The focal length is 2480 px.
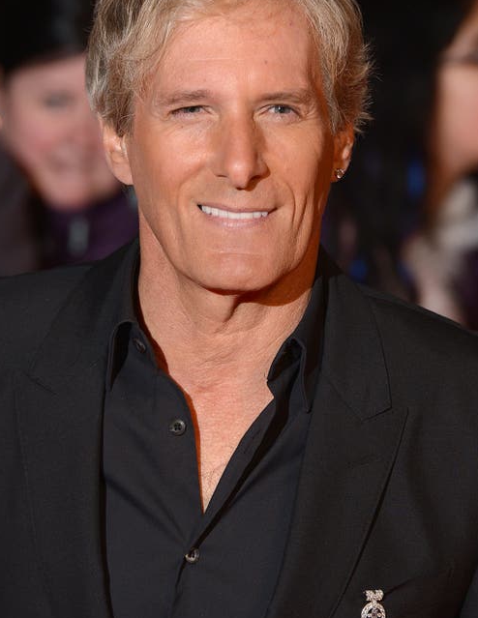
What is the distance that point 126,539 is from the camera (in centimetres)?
321

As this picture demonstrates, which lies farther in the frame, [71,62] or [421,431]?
[71,62]

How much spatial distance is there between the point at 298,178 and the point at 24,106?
373 centimetres

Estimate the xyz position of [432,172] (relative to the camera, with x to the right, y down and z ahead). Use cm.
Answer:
(57, -40, 731)

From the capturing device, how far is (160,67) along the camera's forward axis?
125 inches

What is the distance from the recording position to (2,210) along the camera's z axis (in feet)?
22.0

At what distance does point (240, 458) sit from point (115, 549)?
0.20m

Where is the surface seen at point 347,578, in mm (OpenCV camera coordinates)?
(140, 346, 3183)

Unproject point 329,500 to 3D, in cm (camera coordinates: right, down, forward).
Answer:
(12, 25, 319)

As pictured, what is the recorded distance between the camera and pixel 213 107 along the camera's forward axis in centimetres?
313

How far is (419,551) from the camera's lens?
129 inches

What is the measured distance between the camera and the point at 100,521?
3.18 meters

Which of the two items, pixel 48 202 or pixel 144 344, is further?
pixel 48 202

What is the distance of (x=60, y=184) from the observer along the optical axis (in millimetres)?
6948

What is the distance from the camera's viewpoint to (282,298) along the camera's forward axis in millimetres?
3380

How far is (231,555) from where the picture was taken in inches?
125

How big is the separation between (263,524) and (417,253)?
4.18 meters

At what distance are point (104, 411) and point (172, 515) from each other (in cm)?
22

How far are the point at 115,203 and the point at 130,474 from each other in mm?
3767

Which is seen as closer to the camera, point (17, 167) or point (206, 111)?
point (206, 111)

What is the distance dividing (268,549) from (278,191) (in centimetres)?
46
